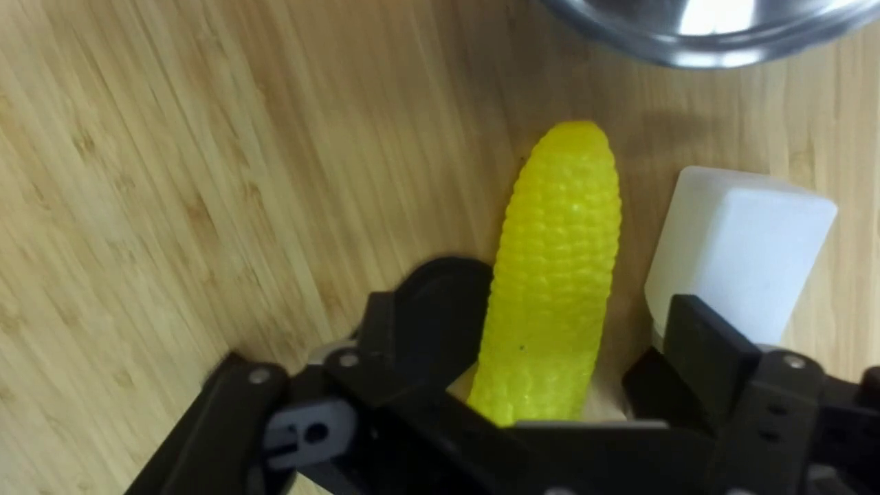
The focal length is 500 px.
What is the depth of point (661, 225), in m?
0.196
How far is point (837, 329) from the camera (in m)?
0.206
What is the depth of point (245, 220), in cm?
20.7
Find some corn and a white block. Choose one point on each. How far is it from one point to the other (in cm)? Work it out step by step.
Corn: at (550, 275), depth ~ 17.2 cm
White block: at (750, 248), depth ~ 16.2 cm
Difference in the image plane ~ 6.3 cm
Depth difference = 17.2 - 16.2 = 1.0 cm
Straight-line distance = sqrt(difference in the image plane**2 + depth difference**2) = sqrt(6.3**2 + 1.0**2) = 6.4 cm
